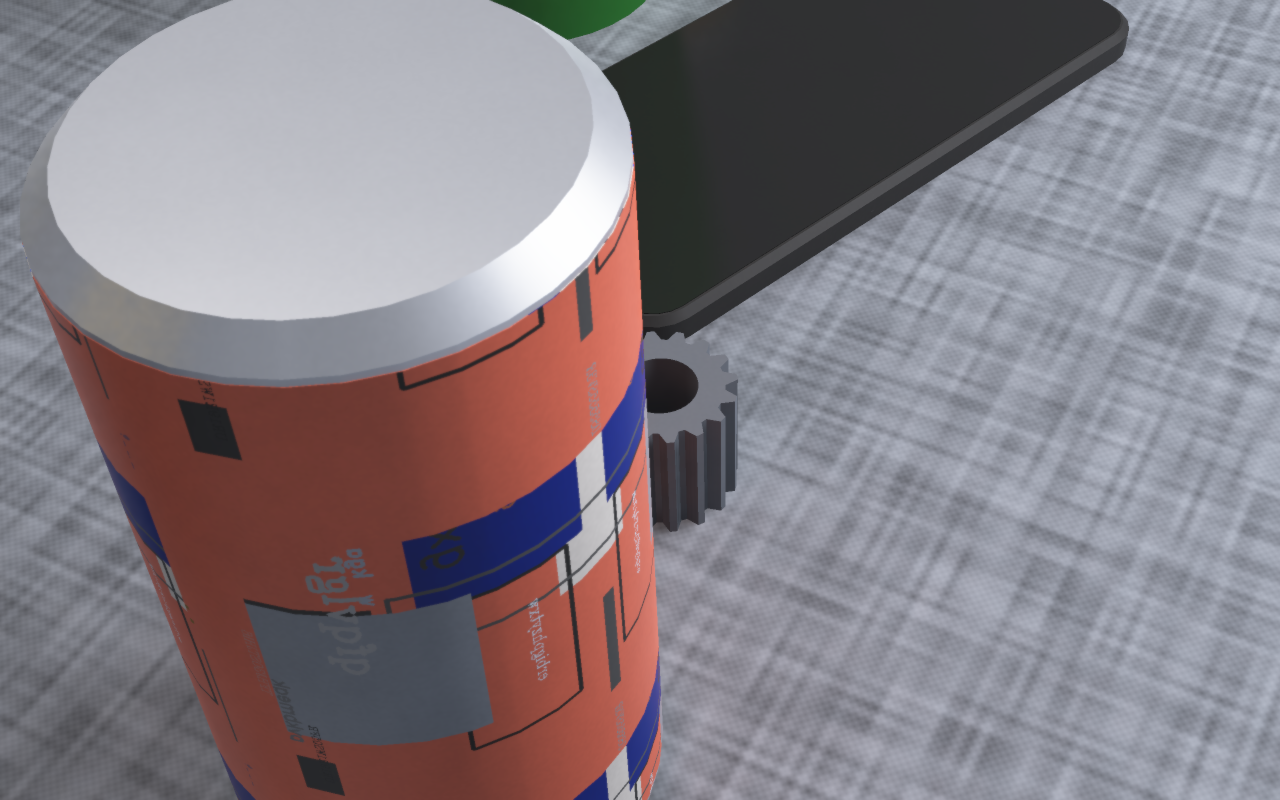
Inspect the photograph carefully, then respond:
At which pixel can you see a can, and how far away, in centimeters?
[372,390], 16.9 centimeters

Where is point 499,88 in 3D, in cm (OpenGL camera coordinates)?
(-1.5, 3.4, -19.0)

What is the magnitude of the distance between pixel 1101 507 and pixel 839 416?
0.049m

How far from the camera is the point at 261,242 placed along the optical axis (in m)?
0.174

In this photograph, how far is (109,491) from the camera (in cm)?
31.5

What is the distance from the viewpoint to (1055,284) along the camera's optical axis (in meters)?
0.343

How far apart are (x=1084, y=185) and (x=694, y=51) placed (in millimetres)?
90

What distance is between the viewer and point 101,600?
11.72 inches

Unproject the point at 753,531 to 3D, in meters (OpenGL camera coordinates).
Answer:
(0.020, -0.023, -0.303)

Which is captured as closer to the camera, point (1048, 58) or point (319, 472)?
point (319, 472)

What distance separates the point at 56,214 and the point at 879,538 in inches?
6.47

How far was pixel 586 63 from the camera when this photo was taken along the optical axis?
196 mm

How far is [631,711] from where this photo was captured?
0.787 feet

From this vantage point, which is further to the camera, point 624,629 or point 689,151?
point 689,151

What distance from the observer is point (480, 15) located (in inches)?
7.87

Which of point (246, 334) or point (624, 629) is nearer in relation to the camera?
point (246, 334)

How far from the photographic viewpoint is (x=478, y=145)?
183 mm

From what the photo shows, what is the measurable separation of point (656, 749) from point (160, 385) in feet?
0.381
